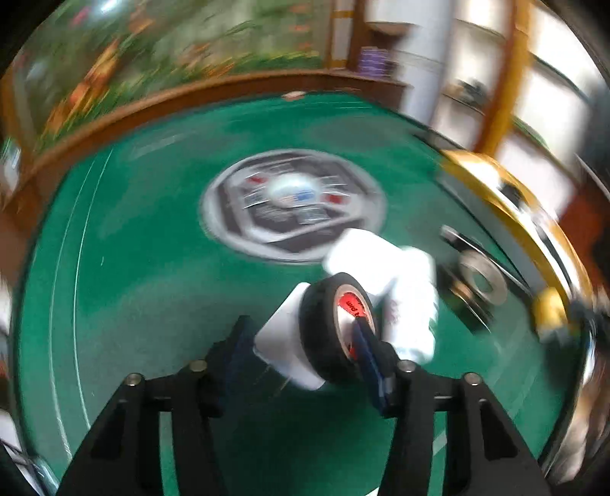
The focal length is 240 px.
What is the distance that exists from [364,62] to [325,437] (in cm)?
149.2

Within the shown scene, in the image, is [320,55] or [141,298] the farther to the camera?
[320,55]

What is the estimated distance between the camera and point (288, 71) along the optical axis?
895 millimetres

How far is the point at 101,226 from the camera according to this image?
0.179 metres

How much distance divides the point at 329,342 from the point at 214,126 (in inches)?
14.70

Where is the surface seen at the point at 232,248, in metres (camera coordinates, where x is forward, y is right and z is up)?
(0.170, -0.052, 0.007)

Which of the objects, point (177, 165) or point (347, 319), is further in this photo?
point (177, 165)

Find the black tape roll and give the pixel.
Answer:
(336, 328)

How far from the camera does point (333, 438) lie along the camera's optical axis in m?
0.095

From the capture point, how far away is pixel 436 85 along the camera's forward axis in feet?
3.047

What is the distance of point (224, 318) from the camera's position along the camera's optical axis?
136 millimetres

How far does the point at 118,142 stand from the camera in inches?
12.57

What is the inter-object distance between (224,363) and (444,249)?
7.62 inches

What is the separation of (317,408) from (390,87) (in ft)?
4.949

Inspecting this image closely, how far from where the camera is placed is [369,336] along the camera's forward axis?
0.309 ft

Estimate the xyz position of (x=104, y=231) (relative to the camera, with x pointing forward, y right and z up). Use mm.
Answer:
(175, -200, 27)

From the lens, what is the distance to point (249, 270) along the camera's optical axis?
0.159m

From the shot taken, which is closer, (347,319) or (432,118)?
(347,319)
